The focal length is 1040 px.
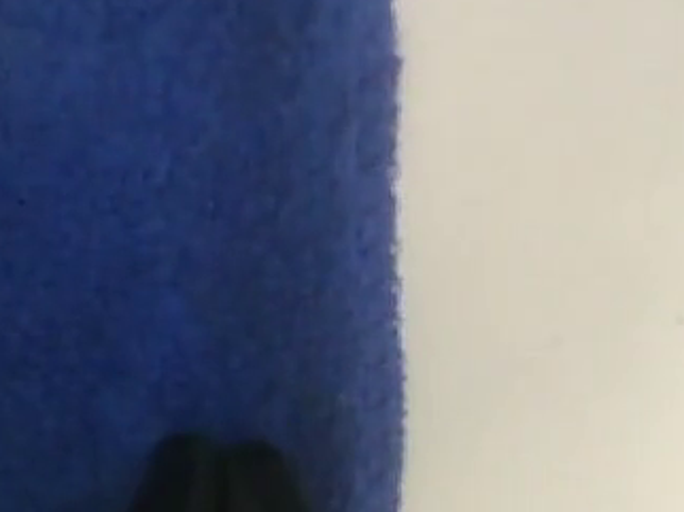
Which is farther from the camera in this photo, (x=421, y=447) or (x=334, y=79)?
(x=421, y=447)

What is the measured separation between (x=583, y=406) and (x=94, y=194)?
2.56 inches

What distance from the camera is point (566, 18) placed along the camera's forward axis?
111 mm

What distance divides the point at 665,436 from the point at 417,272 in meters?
0.042

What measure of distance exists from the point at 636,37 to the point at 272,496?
0.198 feet

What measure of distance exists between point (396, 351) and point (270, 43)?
0.038 metres

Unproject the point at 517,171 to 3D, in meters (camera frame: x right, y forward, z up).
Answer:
(0.019, 0.116, 0.009)

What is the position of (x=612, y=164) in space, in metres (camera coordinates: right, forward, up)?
(0.029, 0.119, 0.010)

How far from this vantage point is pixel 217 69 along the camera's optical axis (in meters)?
0.101

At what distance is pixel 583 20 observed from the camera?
11.1 centimetres

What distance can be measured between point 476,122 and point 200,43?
3.1 cm

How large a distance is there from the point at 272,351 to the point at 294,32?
0.113 ft

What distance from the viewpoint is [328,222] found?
0.111 metres

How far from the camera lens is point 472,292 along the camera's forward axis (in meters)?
0.120

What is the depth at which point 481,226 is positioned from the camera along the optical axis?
4.62 inches

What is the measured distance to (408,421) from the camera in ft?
0.412

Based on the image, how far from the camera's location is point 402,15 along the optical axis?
0.107 m

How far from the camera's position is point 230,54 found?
0.332 feet

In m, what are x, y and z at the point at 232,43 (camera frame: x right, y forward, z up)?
(-0.011, 0.101, 0.021)
